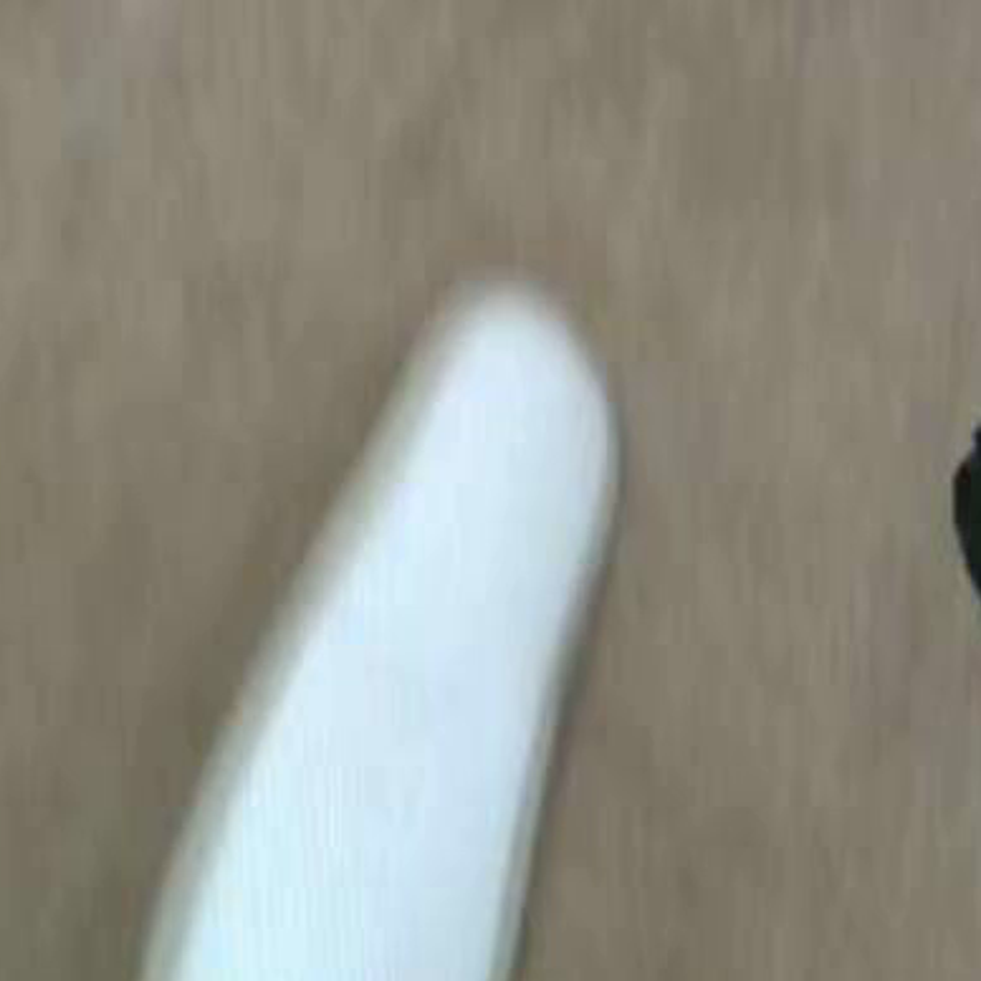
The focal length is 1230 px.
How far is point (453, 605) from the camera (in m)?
0.366
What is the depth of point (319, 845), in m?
0.341
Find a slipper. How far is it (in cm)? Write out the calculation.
Location: (393, 833)
Edges: (211, 756), (537, 829)
Size in pixels = √((537 - 211)² + (829 - 756)²) = 334 px
Real size ≈ 9.8 cm
Depth = focal length · real size / size in pixels = 1230 · 9.8 / 334 = 36.1 cm
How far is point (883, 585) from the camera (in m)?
0.391
